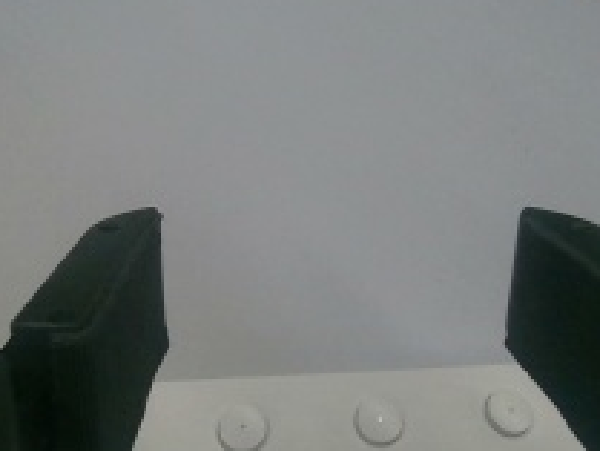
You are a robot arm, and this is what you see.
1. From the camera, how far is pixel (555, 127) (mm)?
331 millimeters
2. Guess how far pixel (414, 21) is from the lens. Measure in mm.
374 millimeters
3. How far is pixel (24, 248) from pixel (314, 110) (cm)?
15.4 centimeters
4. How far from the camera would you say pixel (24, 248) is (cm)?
24.9 centimeters
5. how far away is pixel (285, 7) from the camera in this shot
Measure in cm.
36.8 centimeters
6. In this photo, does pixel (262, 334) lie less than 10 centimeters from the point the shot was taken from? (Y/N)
N
